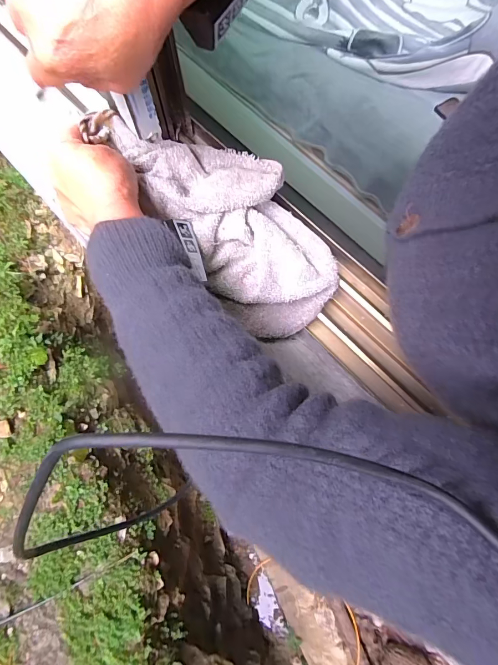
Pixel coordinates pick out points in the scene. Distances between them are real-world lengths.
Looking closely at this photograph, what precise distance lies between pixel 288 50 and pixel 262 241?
3.439 ft

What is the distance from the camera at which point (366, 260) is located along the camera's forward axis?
51.73 inches

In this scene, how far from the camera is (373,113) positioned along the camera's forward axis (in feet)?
3.145

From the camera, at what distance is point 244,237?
319 mm

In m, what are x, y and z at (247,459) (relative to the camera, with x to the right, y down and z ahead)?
(-0.001, 0.065, 0.184)

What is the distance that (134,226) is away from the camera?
0.245 meters

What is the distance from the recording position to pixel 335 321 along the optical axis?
332 mm

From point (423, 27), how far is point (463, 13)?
15.7 cm

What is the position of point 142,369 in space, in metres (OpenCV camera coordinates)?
(-0.068, 0.023, 0.223)

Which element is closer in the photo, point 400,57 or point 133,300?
point 133,300

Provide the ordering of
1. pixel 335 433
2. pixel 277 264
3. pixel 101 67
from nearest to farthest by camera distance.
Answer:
pixel 335 433 → pixel 101 67 → pixel 277 264

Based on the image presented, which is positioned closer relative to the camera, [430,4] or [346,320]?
[346,320]

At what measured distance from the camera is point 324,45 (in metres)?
0.989

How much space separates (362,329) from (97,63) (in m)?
0.279

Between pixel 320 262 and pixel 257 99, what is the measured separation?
1073 mm

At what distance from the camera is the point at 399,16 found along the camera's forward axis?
3.256 ft

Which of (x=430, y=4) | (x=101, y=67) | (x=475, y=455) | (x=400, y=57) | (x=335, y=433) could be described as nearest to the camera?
(x=475, y=455)

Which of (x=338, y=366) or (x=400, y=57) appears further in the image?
(x=400, y=57)

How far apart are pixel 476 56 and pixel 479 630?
119.1cm

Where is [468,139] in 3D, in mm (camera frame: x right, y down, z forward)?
(127, -112, 203)

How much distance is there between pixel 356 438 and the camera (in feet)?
0.548

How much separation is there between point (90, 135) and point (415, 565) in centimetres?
39.0

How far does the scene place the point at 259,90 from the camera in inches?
43.13
